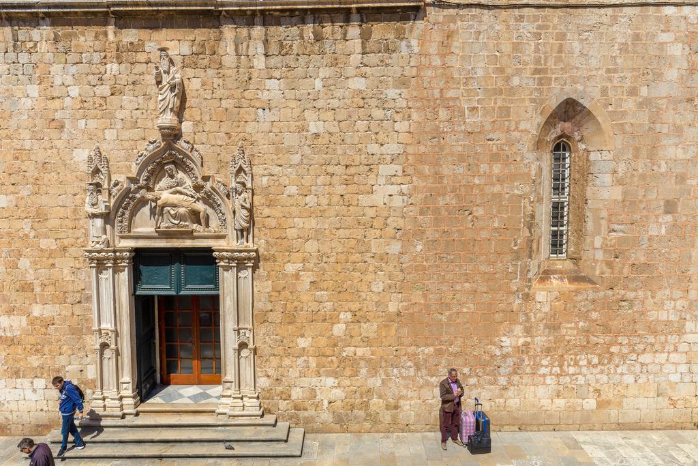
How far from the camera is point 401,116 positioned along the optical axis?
8.00m

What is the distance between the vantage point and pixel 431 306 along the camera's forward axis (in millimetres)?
8266

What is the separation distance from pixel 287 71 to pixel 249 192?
7.37ft

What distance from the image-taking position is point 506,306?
8.29 m

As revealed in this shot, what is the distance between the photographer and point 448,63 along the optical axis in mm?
7941

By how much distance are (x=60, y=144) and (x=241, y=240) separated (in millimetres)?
3655

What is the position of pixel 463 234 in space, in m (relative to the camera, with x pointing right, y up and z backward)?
(2.09, -0.02, -8.18)

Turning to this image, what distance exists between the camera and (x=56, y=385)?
24.2 feet

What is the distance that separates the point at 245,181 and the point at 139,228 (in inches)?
87.1

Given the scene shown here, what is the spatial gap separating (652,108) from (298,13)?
650cm

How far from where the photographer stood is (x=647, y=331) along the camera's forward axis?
328 inches

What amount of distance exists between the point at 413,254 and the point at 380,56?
11.7 ft

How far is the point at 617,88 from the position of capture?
7996 millimetres

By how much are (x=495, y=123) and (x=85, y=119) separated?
24.0 feet

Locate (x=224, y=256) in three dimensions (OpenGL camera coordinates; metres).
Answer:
(-2.25, -0.42, -8.13)

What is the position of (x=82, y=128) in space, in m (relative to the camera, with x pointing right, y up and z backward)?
(-4.76, 1.86, -8.02)

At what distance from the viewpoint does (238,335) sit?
8242mm

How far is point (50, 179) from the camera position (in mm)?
8102
